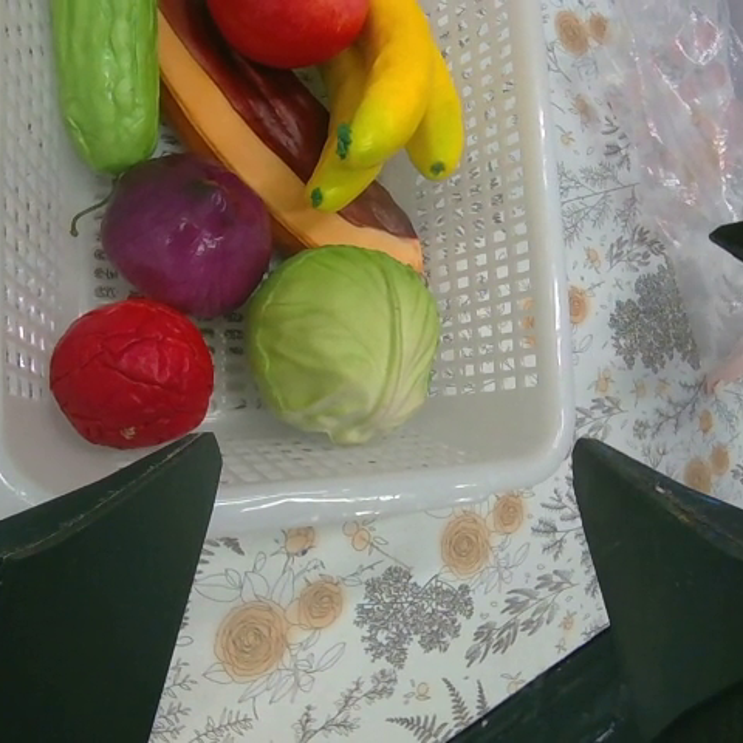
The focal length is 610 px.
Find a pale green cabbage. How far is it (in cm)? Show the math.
Pixel: (344, 318)
Endpoints: (342, 246), (342, 443)
Span in pixels = 443 - 246 = 197 px
Physical span ≈ 9.4 cm
Depth = focal length · physical span / span in pixels = 610 · 9.4 / 197 = 29.1 cm
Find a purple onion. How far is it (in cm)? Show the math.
Pixel: (186, 228)
Endpoints: (112, 199), (266, 267)
Span in pixels = √((266 - 112)² + (267 - 199)²) = 168 px
Physical span ≈ 7.3 cm
Depth = focal length · physical span / span in pixels = 610 · 7.3 / 168 = 26.5 cm
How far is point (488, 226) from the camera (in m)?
0.344
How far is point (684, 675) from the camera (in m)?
0.091
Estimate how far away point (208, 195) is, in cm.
26.4
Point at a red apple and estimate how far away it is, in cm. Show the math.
Pixel: (285, 34)
Endpoints: (223, 34), (358, 34)
Span in pixels = 358 - 223 = 135 px
Physical span ≈ 6.5 cm
Depth = focal length · physical span / span in pixels = 610 · 6.5 / 135 = 29.4 cm
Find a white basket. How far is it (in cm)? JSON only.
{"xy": [493, 432], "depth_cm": 32.3}
